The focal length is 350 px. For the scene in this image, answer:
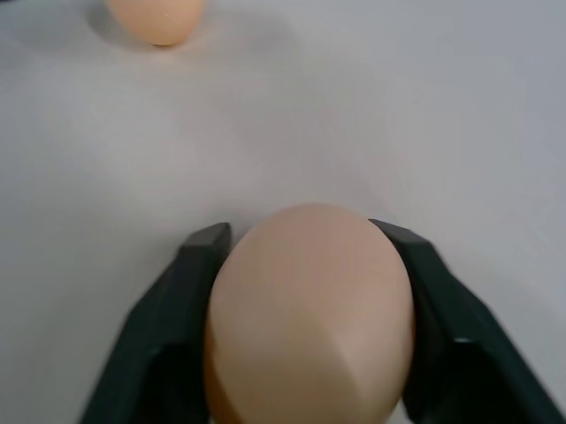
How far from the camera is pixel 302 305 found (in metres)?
0.059

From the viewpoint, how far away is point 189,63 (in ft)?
0.526

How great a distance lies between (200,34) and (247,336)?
162 millimetres

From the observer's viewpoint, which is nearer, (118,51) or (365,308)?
(365,308)

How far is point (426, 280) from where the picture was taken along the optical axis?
2.55 inches

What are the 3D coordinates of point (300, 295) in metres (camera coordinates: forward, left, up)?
(0.060, -0.004, -0.014)

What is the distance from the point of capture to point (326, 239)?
0.068 meters

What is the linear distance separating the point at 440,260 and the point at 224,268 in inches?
1.71

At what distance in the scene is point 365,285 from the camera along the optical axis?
0.062 meters

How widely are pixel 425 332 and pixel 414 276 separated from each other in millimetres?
11

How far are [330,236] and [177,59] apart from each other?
0.435 ft

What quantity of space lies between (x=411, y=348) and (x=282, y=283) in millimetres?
27

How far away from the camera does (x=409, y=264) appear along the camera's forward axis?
0.229ft

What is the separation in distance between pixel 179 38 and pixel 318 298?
0.146 m

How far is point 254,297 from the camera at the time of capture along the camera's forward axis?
6.1 centimetres

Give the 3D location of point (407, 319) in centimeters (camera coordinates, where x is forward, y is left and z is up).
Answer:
(6.3, -2.4, -2.0)

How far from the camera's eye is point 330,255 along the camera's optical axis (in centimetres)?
6.5

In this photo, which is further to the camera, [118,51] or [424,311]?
[118,51]

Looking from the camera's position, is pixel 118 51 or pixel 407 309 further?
pixel 118 51

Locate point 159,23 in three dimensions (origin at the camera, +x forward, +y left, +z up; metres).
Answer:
(0.146, 0.050, 0.079)

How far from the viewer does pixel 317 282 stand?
0.061m
